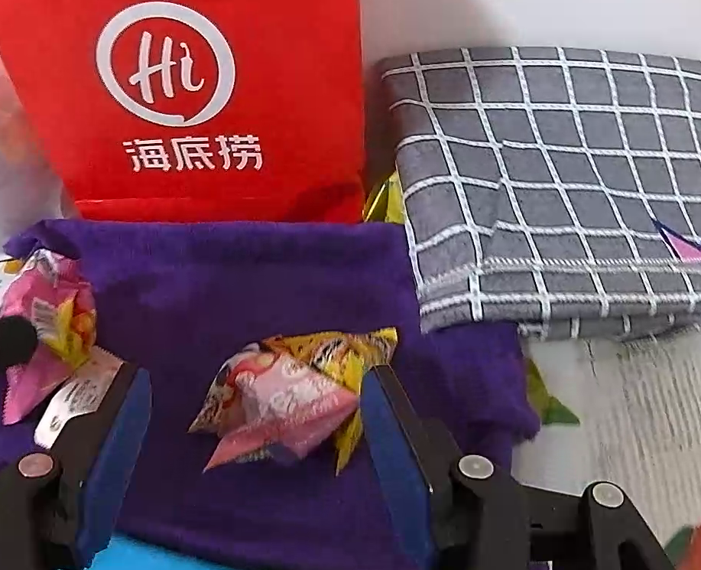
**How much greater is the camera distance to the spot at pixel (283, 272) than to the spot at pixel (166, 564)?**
About 16.5cm

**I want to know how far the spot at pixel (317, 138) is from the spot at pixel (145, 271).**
About 16.4cm

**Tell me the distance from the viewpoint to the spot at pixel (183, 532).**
About 19.1cm

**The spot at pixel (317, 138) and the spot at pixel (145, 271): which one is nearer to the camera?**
The spot at pixel (317, 138)

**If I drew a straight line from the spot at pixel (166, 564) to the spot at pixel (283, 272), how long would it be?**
About 21.0cm

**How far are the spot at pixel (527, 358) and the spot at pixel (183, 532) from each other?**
About 22.3cm

